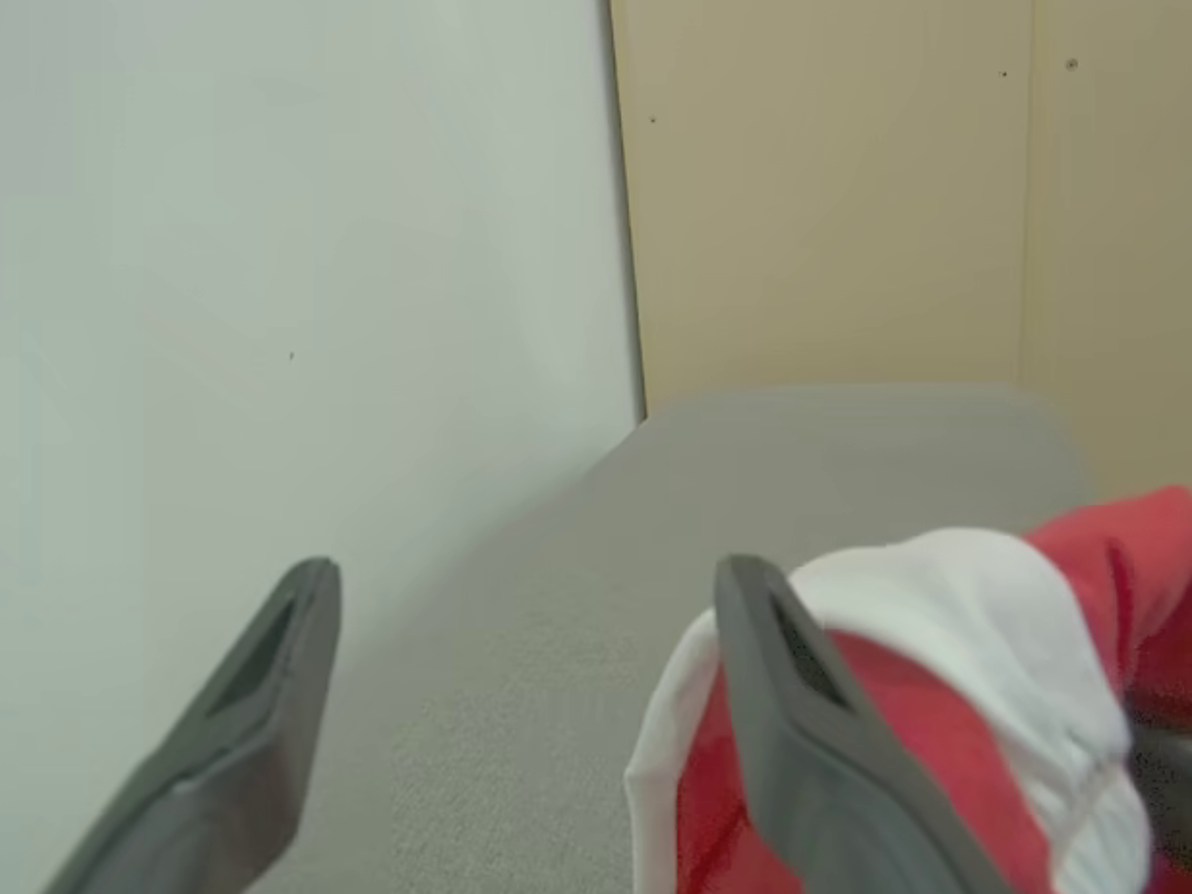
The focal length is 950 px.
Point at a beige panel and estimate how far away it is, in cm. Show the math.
Position in the image: (1018, 113)
Endpoints: (620, 113), (1028, 113)
Apparent size = 1028 - 620 = 408 px
Physical size ≈ 50.9 cm
Distance = focal length · physical size / apparent size = 950 · 50.9 / 408 = 118.5 cm
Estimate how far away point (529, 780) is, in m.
0.54
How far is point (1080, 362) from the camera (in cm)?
125.7
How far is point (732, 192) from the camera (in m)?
1.29
